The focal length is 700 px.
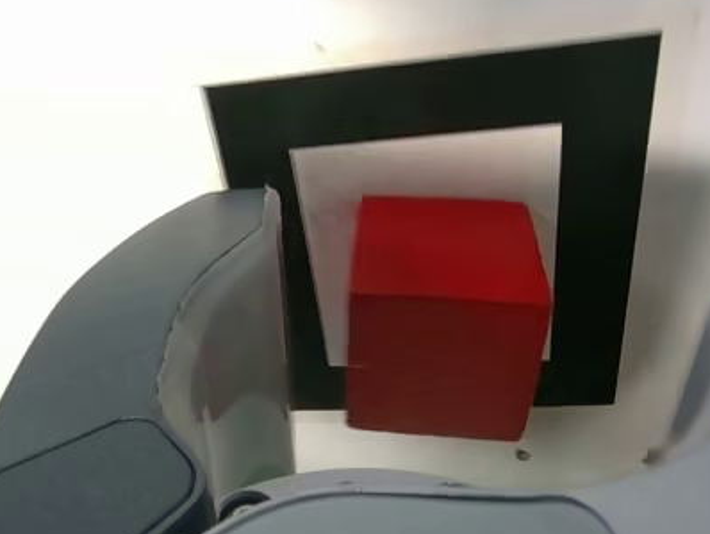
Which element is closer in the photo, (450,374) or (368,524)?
(368,524)

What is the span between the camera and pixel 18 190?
0.579 ft

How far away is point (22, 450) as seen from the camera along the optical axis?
0.229ft

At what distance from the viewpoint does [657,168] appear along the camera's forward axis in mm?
165

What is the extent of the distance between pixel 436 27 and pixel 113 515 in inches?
4.69

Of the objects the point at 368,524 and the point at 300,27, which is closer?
the point at 368,524

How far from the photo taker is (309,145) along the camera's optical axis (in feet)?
0.542

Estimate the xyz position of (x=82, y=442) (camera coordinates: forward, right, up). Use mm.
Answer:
(71, -29, -19)

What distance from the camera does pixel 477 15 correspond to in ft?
0.482

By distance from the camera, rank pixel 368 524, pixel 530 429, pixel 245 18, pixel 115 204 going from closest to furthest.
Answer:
pixel 368 524, pixel 245 18, pixel 115 204, pixel 530 429

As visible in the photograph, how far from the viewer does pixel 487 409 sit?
15.6cm

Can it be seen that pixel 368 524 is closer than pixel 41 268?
Yes

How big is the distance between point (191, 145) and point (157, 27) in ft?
0.095

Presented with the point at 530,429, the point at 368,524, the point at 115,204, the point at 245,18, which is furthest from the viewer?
the point at 530,429

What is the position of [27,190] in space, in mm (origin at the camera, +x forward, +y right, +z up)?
(176, -87, 21)

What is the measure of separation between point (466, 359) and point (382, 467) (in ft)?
0.314

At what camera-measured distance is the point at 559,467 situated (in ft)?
0.739

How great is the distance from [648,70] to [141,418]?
12.9 centimetres

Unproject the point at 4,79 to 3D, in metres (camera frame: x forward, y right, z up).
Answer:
(0.159, -0.085, 0.045)

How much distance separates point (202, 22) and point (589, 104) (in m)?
0.086

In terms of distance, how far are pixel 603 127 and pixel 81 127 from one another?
0.122 metres

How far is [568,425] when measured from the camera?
0.704ft

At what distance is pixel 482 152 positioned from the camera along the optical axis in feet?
0.541
